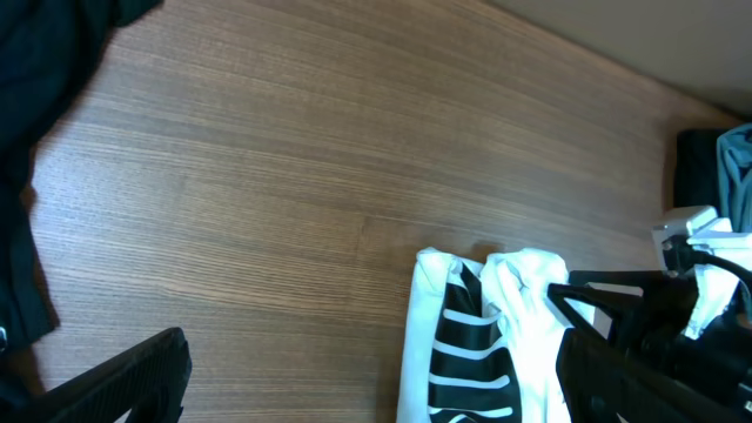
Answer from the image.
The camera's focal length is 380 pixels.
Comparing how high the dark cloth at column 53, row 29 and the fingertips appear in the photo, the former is higher.
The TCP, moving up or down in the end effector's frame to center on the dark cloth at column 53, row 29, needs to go 7 centimetres up.
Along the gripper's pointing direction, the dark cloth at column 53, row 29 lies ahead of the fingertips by 24 centimetres.
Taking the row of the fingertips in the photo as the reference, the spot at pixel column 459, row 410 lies below it.
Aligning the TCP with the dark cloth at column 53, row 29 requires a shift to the left.
